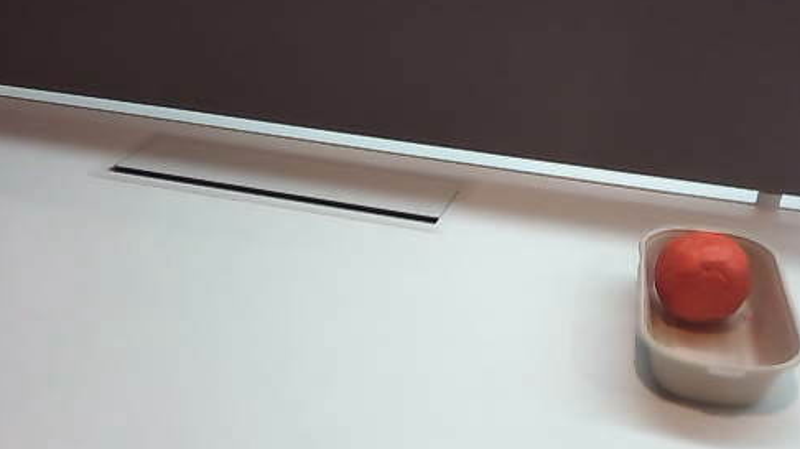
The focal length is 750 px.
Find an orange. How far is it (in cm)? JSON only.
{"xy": [700, 275], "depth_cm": 56.5}
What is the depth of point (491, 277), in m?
0.657
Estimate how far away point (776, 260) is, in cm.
60.2
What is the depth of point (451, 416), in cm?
51.1
